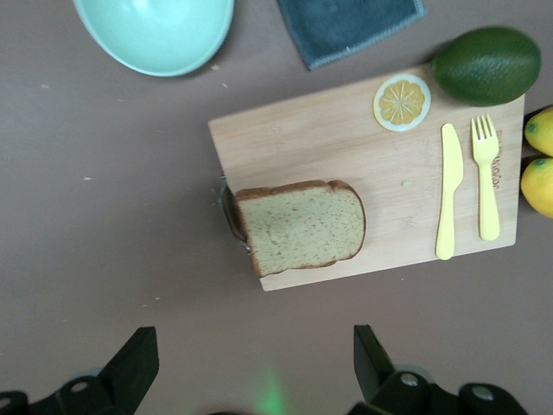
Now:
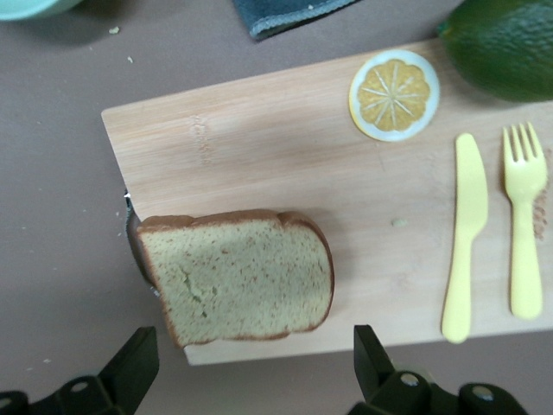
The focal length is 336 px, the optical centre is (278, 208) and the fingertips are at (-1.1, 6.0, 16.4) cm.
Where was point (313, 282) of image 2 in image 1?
[352, 225]
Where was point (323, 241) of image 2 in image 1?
[359, 198]
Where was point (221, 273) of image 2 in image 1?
[292, 224]
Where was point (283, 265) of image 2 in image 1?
[333, 216]
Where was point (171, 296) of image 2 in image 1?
[257, 242]
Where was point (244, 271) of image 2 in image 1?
[307, 221]
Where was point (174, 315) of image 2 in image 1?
[258, 254]
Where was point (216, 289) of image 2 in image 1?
[288, 234]
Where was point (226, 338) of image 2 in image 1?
[294, 268]
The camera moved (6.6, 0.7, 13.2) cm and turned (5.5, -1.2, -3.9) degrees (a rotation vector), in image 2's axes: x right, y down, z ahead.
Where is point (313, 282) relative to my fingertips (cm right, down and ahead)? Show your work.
In image 1: (352, 225)
Lens distortion: small
Without the rotation = (352, 225) rotated by (-5.5, 1.2, 3.9) degrees = (358, 263)
Shift in x = 358 − 313 = 45 px
Pixels from centre = 358 − 278 = 80 px
Depth = (focal length × move right − pixels from centre × move ahead) ÷ shift = (336 × 6.6 − 80 × 13.2) ÷ 45 = (2217.6 − 1056) ÷ 45 = 1161.6 ÷ 45 = 25.8 cm
Right of the camera = (x − centre x) × depth ÷ focal length = (313 − 278) × 25.8 ÷ 336 = 2.7 cm
Down from the camera = (y − centre y) × depth ÷ focal length = (282 − 208) × 25.8 ÷ 336 = 5.7 cm
Offset = (right, down, depth) − fingertips = (2.7, 5.7, 25.8) − (-1.1, 6.0, 16.4) = (3.8, -0.3, 9.4) cm
Between the fingers? no
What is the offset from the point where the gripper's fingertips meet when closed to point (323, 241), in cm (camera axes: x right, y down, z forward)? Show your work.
In image 1: (359, 198)
Lens distortion: small
Without the rotation = (359, 198) rotated by (-5.5, 1.2, 3.9) degrees = (366, 236)
Shift in x = 366 − 323 = 43 px
Pixels from centre = 366 − 278 = 88 px
Depth = (focal length × move right − pixels from centre × move ahead) ÷ shift = (336 × 6.6 − 88 × 13.2) ÷ 43 = (2217.6 − 1161.6) ÷ 43 = 1056 ÷ 43 = 24.6 cm
Right of the camera = (x − centre x) × depth ÷ focal length = (323 − 278) × 24.6 ÷ 336 = 3.3 cm
Down from the camera = (y − centre y) × depth ÷ focal length = (241 − 208) × 24.6 ÷ 336 = 2.4 cm
Offset = (right, down, depth) − fingertips = (3.3, 2.4, 24.6) − (-1.1, 6.0, 16.4) = (4.4, -3.6, 8.2) cm
Between the fingers? no
